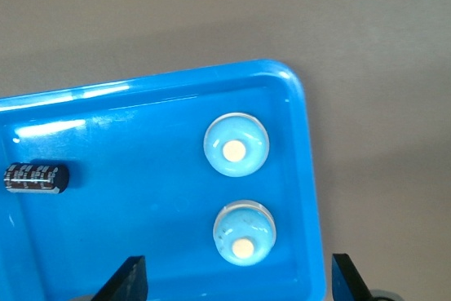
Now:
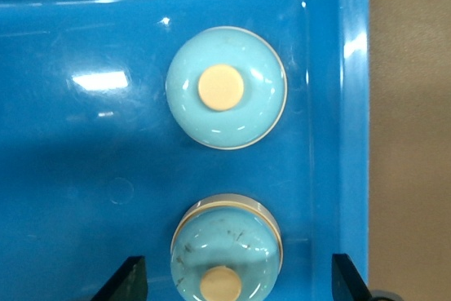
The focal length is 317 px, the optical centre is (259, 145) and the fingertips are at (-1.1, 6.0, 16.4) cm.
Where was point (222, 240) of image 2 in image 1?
[241, 225]
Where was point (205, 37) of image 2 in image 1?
[223, 124]
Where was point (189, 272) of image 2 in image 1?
[226, 242]
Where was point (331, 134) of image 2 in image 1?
[293, 167]
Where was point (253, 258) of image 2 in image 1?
[258, 233]
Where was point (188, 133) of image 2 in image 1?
[219, 171]
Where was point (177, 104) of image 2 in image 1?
[212, 159]
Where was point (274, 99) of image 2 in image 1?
[262, 148]
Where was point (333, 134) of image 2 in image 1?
[294, 167]
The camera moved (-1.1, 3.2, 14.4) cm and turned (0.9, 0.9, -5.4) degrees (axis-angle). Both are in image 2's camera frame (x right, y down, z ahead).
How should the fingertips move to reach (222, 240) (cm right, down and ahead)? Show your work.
Match in image 1: (241, 225)
Lens distortion: small
Corrected for the turn = (241, 225) rotated by (-0.9, -0.9, 5.4) degrees = (228, 228)
Disparity in y = 228 - 240 = -12 px
Pixels from centre = 228 - 145 = 83 px
Depth = (focal length * move down - pixels from centre * move ahead) / disparity = (317 * 3.2 - 83 * 14.4) / (-12) = (1014.4 - 1195.2) / (-12) = -180.8 / (-12) = 15.1 cm
Right of the camera = (x - centre x) * depth / focal length = (222 - 259) * 15.1 / 317 = -1.8 cm
Down from the camera = (y - centre y) * depth / focal length = (240 - 145) * 15.1 / 317 = 4.5 cm
From the fingertips = (right, down, depth) - fingertips = (-1.8, 4.5, 15.1) - (-1.1, 6.0, 16.4) = (-0.7, -1.5, -1.3) cm
Between the fingers? maybe
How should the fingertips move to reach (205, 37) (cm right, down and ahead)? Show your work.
Match in image 1: (223, 124)
Lens distortion: small
Corrected for the turn = (223, 124) rotated by (-0.9, -0.9, 5.4) degrees = (220, 125)
Disparity in y = 125 - 37 = 88 px
Pixels from centre = 125 - 145 = -20 px
Depth = (focal length * move down - pixels from centre * move ahead) / disparity = (317 * 3.2 - (-20) * 14.4) / 88 = (1014.4 - (-288)) / 88 = 1302.4 / 88 = 14.8 cm
Right of the camera = (x - centre x) * depth / focal length = (205 - 259) * 14.8 / 317 = -2.5 cm
Down from the camera = (y - centre y) * depth / focal length = (37 - 145) * 14.8 / 317 = -5.0 cm
From the fingertips = (right, down, depth) - fingertips = (-2.5, -5.0, 14.8) - (-1.1, 6.0, 16.4) = (-1.4, -11.0, -1.6) cm
Between the fingers? no
